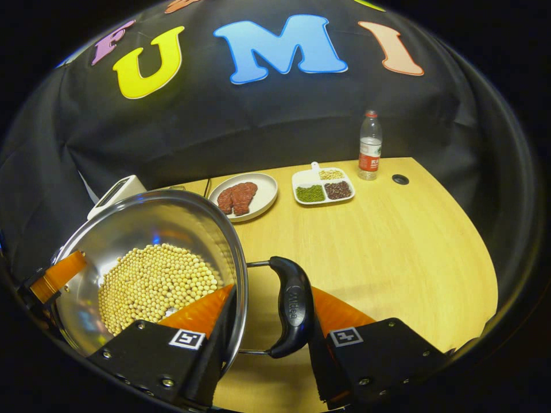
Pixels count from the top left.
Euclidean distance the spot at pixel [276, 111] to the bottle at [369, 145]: 29 centimetres
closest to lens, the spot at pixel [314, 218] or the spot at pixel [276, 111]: The spot at pixel [314, 218]
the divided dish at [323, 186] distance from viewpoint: 48 centimetres
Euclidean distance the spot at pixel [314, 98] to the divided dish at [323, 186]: 31 centimetres
